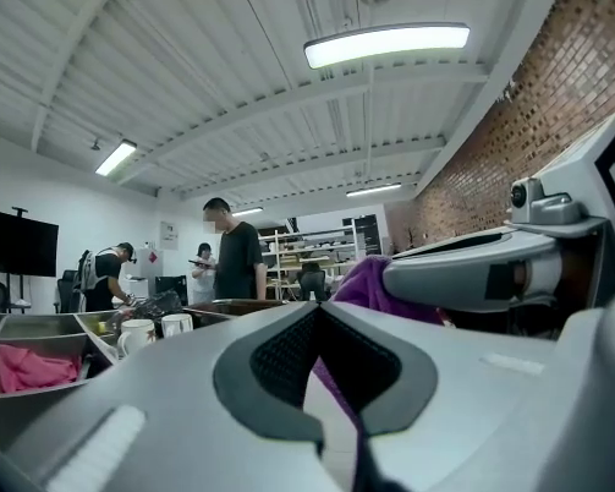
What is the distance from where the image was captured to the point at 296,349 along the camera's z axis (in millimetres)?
94

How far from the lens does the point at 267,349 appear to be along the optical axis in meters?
0.075

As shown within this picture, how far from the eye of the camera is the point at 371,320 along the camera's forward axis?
3.45 inches

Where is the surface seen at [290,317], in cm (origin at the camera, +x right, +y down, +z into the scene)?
(-0.9, 3.7, 9.4)

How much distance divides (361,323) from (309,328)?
0.103 feet

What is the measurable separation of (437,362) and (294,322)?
0.063 m

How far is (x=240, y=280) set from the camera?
1339 mm

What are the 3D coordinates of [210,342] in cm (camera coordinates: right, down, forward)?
(-3.9, 4.1, 7.0)

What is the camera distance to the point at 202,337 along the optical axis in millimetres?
73

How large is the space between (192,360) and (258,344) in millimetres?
25

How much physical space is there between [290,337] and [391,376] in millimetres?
48

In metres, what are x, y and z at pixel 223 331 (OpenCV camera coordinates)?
(-0.038, 0.040, 0.080)

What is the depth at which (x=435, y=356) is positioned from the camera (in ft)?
0.180

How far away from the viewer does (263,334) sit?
0.078 metres

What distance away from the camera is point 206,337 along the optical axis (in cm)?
7.3

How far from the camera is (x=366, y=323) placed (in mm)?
85
